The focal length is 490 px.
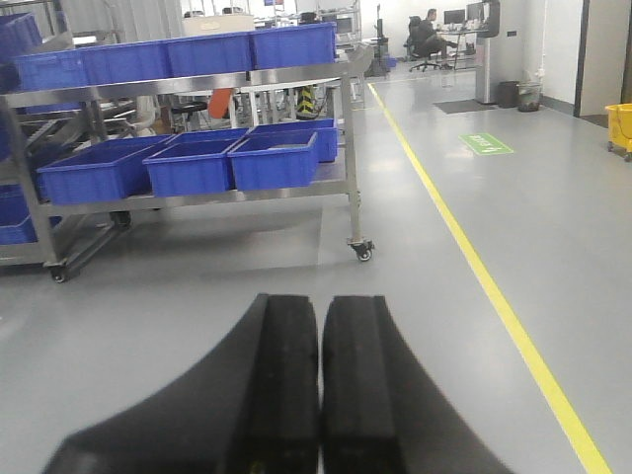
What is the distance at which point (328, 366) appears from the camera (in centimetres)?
8.8

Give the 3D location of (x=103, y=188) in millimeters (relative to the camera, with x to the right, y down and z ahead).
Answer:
(-862, -120, 2136)

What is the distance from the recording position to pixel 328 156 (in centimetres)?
244.2

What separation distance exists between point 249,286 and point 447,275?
32.67 inches

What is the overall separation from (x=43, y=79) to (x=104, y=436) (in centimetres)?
236.4

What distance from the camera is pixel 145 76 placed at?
2035 mm

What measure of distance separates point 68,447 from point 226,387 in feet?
0.07

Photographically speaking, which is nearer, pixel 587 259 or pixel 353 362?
pixel 353 362

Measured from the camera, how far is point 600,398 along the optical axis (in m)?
1.31

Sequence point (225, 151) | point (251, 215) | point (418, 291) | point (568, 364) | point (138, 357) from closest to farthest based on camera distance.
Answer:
point (568, 364) < point (138, 357) < point (418, 291) < point (225, 151) < point (251, 215)

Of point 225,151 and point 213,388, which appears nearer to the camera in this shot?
point 213,388

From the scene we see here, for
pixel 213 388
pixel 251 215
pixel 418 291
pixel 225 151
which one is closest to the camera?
pixel 213 388

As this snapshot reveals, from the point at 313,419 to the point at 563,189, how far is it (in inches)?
120.12

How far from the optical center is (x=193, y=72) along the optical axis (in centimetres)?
202.2

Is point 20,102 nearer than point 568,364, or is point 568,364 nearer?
point 568,364

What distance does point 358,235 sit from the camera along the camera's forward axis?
2.17m

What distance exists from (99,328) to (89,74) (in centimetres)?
104.0

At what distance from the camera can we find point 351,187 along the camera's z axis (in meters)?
2.10

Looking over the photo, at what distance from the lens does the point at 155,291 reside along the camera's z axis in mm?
2139

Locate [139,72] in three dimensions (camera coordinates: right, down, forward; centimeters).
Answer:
(-66.9, -59.2, 203.2)

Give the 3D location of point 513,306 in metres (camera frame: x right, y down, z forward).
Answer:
(0.755, 0.324, 1.755)

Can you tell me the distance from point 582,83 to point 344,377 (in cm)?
490.6

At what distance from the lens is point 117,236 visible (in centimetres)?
282.3
